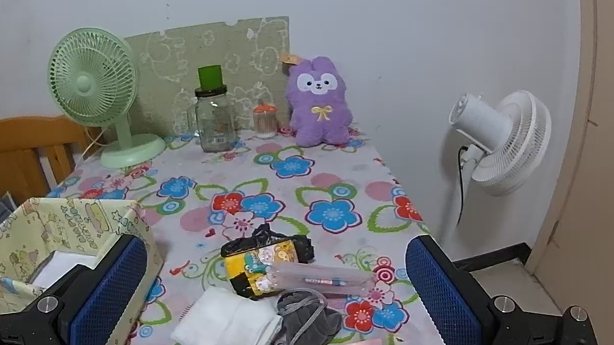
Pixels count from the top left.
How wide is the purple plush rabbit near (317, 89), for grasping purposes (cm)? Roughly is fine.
12 centimetres
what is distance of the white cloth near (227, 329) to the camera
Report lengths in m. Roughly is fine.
0.23 metres
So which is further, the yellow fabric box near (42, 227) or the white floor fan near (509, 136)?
the white floor fan
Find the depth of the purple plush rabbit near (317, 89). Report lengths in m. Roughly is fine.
0.66 metres
